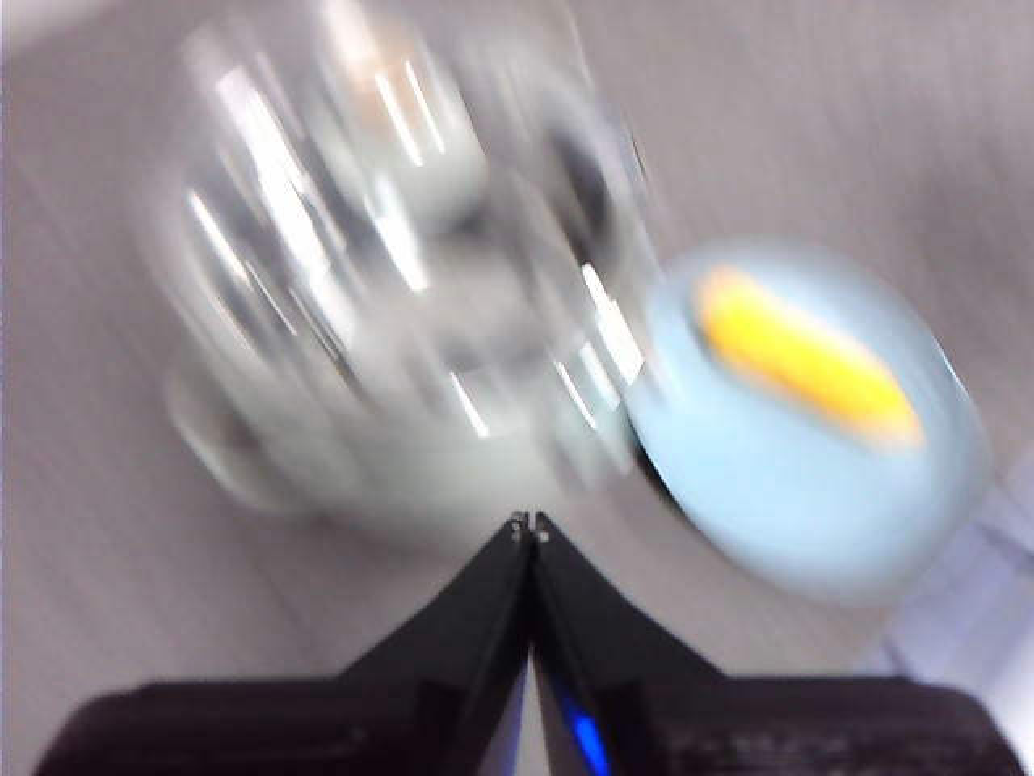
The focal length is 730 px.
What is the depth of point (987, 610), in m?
0.40
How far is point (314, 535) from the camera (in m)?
0.43
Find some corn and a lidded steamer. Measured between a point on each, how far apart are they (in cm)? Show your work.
Corn: pixel (807, 361), depth ≈ 45.2 cm
Lidded steamer: pixel (390, 309), depth ≈ 47.7 cm
Offset in the image plane ≈ 26.3 cm
Depth offset = 47.7 − 45.2 = 2.5 cm
Straight-line distance = √(offset in the image plane² + depth offset²) = √(26.3² + 2.5²) = 26.4 cm
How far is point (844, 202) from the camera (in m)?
0.55
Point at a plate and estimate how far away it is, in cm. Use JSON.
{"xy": [776, 487], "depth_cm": 43.5}
